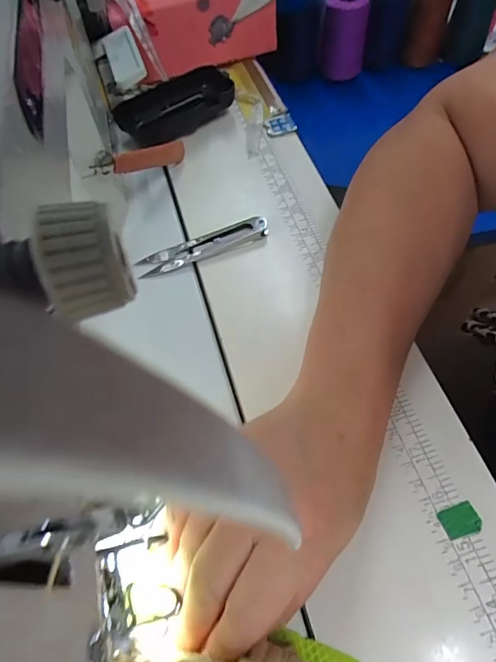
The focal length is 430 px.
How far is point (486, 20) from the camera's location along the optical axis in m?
0.749

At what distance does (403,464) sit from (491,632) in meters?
0.082

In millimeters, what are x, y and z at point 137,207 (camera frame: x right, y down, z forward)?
(-91, -101, 355)

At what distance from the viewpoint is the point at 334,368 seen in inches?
8.86

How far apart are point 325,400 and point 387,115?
734mm

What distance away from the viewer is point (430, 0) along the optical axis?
0.710m

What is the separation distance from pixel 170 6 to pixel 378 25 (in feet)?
1.481

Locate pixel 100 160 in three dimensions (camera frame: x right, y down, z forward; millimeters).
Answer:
(-101, -116, 295)

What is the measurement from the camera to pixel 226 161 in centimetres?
38.5

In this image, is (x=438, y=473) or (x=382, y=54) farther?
(x=382, y=54)

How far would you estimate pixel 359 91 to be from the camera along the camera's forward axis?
74.5 centimetres

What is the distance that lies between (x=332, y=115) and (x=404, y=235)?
57.9cm

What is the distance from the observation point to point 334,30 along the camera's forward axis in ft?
2.125

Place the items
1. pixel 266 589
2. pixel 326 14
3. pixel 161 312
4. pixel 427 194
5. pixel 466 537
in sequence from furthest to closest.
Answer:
pixel 326 14 → pixel 161 312 → pixel 427 194 → pixel 466 537 → pixel 266 589

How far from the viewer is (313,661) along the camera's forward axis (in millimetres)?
199

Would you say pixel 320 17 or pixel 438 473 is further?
pixel 320 17

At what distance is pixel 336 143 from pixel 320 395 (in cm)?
65.3

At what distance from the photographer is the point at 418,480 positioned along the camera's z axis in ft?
0.778

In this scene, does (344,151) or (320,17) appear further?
(344,151)

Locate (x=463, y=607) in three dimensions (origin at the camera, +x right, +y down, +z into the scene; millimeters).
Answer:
(104, 133, 207)

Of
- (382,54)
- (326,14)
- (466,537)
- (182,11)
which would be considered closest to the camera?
(466,537)

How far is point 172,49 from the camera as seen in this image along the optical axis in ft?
1.396

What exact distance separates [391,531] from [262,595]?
0.095 metres
